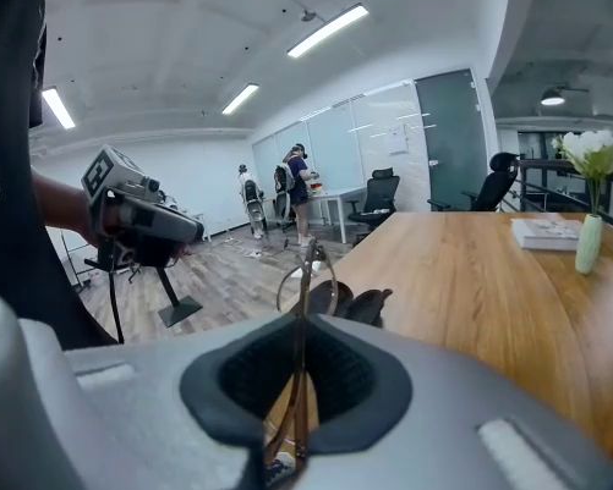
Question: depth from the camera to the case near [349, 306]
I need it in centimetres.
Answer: ~34.3 cm

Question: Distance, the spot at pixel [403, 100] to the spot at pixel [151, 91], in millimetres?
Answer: ~4955 mm

